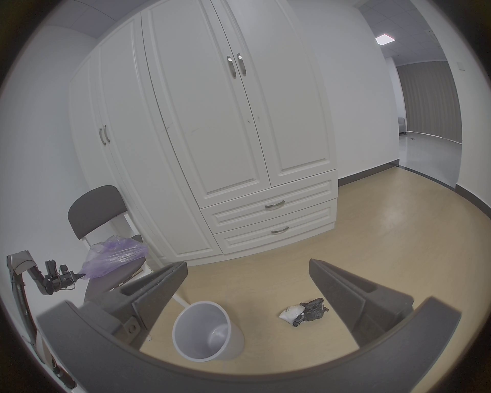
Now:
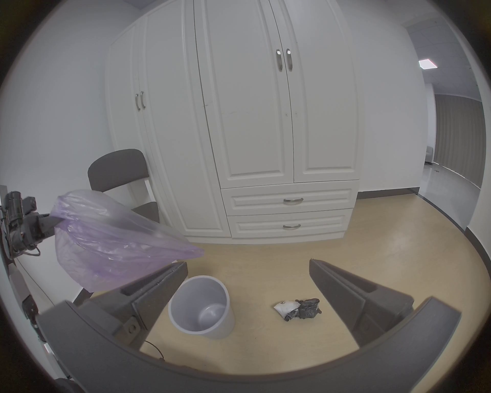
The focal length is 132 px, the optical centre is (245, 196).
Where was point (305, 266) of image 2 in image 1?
[303, 267]
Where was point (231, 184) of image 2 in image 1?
[208, 202]
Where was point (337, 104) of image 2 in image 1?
[299, 99]
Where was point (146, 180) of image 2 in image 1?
[126, 214]
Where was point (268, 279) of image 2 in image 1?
[269, 288]
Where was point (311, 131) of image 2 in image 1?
[277, 132]
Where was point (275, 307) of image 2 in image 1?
[281, 316]
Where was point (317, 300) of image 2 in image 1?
[321, 299]
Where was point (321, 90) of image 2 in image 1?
[279, 89]
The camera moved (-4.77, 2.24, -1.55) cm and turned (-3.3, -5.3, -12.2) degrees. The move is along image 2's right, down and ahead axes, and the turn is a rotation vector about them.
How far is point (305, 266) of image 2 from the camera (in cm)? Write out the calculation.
Match in image 1: (303, 267)
Lens distortion: too large to triangulate
Depth by eye ~ 68.2 cm
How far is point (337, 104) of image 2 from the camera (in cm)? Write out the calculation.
Match in image 1: (299, 99)
Lens distortion: too large to triangulate
Depth by eye ~ 46.6 cm
